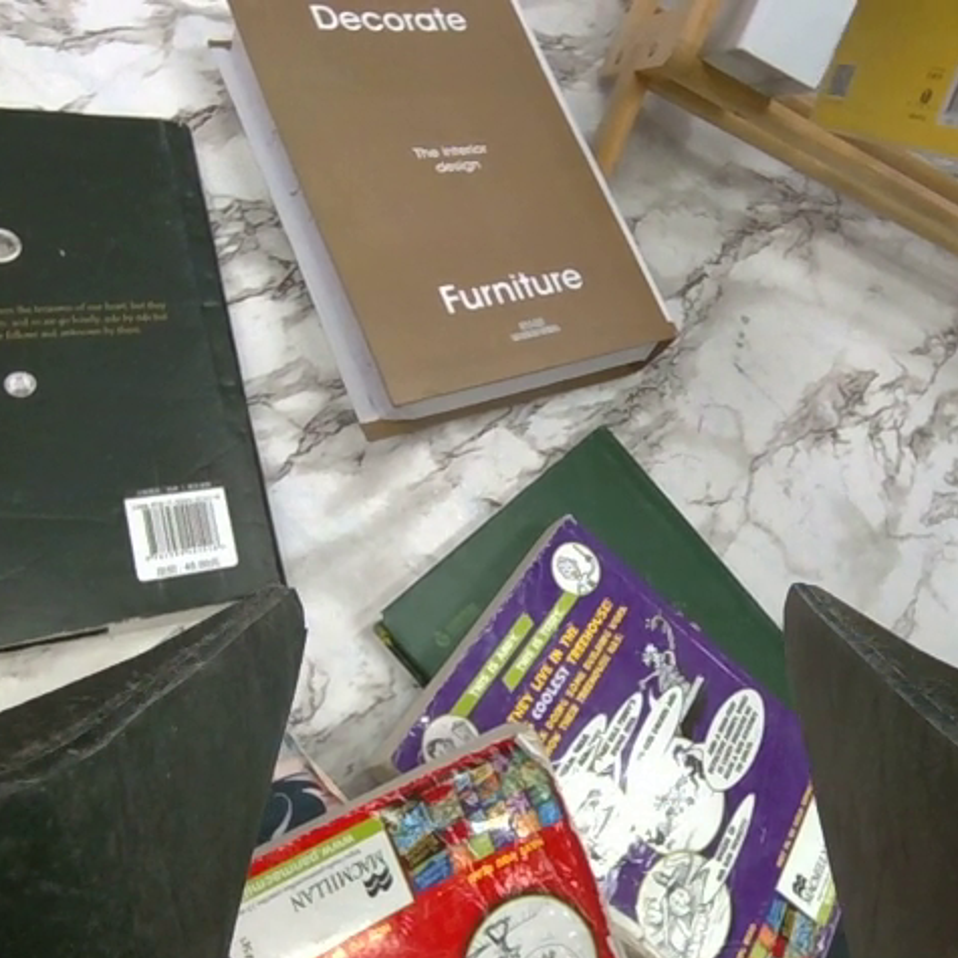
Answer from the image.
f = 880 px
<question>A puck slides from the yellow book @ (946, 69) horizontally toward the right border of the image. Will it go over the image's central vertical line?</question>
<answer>no</answer>
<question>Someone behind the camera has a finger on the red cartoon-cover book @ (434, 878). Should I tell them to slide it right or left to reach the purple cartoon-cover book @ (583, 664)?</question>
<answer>right</answer>
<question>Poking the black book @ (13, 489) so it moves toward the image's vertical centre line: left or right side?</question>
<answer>left</answer>
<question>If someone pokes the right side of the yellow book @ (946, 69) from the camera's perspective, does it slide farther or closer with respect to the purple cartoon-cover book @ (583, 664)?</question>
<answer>closer</answer>
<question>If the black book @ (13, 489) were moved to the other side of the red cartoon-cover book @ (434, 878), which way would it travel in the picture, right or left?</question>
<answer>right</answer>
